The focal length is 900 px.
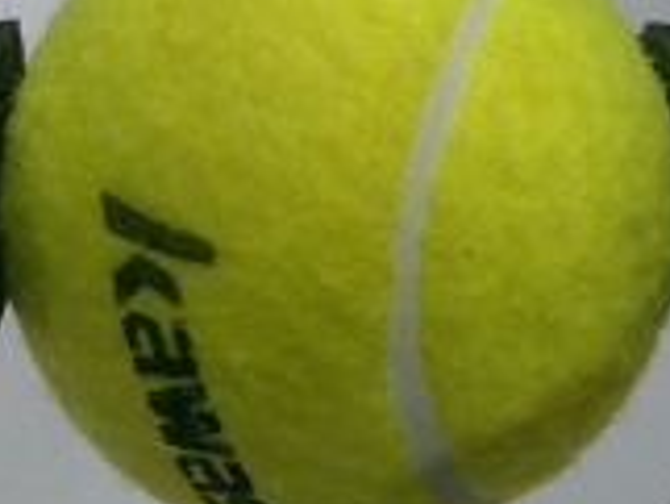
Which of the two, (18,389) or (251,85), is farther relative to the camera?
(18,389)

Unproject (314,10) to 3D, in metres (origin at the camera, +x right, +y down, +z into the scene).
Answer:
(-0.002, -0.019, 0.070)

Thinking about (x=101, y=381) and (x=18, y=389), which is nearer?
(x=101, y=381)

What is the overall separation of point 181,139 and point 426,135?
0.020 meters

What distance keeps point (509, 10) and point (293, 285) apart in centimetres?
2.9

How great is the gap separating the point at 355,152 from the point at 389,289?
1.1 centimetres

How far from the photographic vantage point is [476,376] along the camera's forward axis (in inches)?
2.98

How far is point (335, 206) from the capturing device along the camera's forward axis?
0.070 m

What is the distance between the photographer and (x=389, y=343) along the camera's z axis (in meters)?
0.073

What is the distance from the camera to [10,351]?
0.259m

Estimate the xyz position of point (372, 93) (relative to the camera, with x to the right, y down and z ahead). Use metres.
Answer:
(0.003, -0.012, 0.069)

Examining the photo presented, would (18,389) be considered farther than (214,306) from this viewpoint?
Yes

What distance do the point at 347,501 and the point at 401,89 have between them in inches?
1.47

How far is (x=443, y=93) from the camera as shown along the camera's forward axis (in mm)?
70

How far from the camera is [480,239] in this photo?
71mm

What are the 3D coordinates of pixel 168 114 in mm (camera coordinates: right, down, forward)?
(-14, -11, 72)

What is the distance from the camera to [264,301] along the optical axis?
7.3 cm

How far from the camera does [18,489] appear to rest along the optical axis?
0.239 m

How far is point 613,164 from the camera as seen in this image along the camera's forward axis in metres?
0.078
